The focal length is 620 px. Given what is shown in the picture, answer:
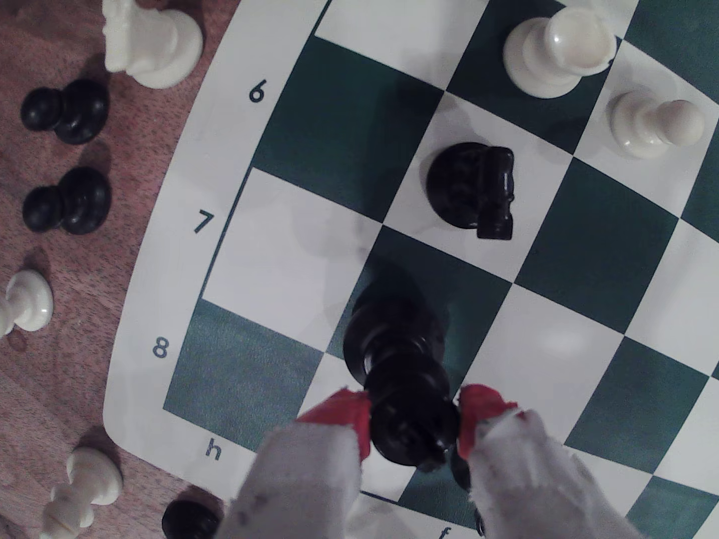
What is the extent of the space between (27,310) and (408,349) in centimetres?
11.3

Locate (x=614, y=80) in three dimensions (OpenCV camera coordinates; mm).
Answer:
(67, -51, 145)

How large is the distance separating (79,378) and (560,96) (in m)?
0.160

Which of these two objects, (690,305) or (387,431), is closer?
(387,431)

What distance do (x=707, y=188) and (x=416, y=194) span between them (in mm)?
85

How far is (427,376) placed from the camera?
117mm

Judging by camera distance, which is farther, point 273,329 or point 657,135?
point 273,329

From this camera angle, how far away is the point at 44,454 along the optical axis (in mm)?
175

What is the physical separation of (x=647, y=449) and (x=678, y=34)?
0.127m

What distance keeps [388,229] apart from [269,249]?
0.101 feet

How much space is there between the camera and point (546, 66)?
0.128m

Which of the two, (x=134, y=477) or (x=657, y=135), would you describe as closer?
(x=657, y=135)

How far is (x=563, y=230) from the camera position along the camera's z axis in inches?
6.07

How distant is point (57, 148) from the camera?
0.508 ft

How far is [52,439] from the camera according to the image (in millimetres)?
174

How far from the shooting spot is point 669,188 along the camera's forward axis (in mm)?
151

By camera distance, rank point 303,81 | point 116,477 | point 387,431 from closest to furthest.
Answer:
point 387,431
point 303,81
point 116,477

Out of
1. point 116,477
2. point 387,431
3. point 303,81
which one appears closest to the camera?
point 387,431

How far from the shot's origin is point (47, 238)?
160 millimetres

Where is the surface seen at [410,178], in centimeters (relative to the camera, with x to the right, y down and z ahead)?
(1.2, -2.3, 15.3)

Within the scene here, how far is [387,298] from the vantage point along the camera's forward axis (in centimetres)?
15.1

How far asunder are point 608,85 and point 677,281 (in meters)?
0.059

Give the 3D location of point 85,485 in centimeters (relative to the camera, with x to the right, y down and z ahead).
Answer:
(-8.6, 6.6, 16.0)
